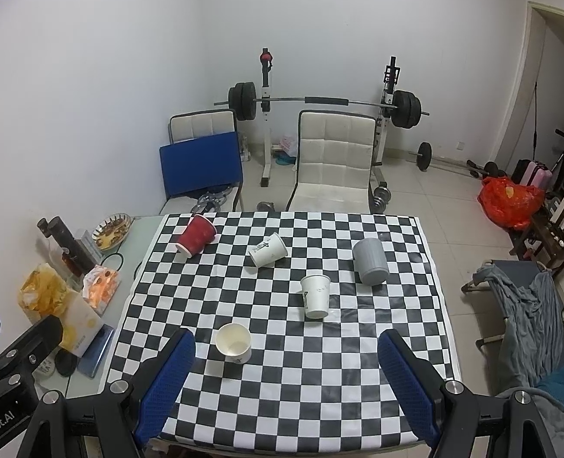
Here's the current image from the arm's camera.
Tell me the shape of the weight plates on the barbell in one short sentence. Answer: The weight plates are round discs.
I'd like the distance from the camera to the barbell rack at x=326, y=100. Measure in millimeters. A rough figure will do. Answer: 1885
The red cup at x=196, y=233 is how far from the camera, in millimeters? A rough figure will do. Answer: 737
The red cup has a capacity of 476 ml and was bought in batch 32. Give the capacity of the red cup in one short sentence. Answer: The red cup has a capacity of 476 ml.
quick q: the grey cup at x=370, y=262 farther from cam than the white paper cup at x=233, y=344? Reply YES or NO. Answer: YES
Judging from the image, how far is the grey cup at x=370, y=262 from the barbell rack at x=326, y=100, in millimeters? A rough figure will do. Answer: 1655
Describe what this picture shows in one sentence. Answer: Several cups stand or lie on a table with a black-and-white checkered cloth, with robot arms at the photo's edges and chairs and a barbell on a rack behind the table.
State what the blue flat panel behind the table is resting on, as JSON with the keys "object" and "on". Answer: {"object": "blue flat panel", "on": "chair"}
